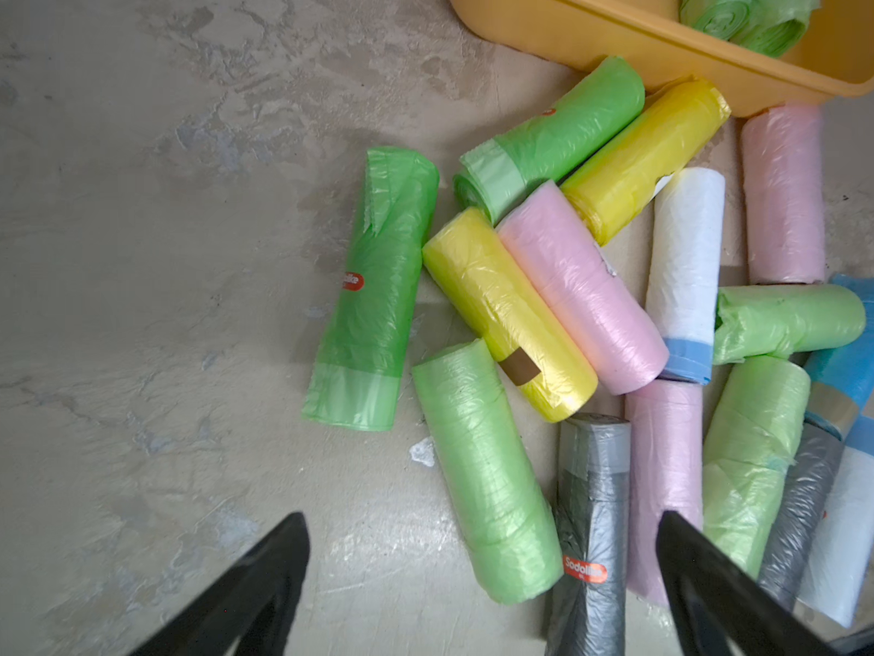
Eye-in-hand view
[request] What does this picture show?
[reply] The picture shows an assortment of coloured plastic bag rolls scattered on a worn surface beside an orange-yellow container, with dark gripper fingers in the foreground.
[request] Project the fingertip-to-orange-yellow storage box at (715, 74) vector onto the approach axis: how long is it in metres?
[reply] 0.235 metres
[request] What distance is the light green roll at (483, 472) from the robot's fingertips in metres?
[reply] 0.106 metres
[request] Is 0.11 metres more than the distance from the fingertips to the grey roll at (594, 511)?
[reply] No
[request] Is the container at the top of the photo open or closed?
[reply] Open at the top
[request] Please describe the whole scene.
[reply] Numerous rolls of thin plastic bags in green, yellow, pink, white, blue and grey lie on a worn, grey-brown surface, mostly toward the right. An orange-yellow container at the top right holds further green rolls. Two dark, blurred gripper fingers are visible at the bottom of the view.
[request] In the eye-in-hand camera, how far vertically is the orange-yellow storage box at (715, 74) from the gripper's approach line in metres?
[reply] Up 0.115 metres
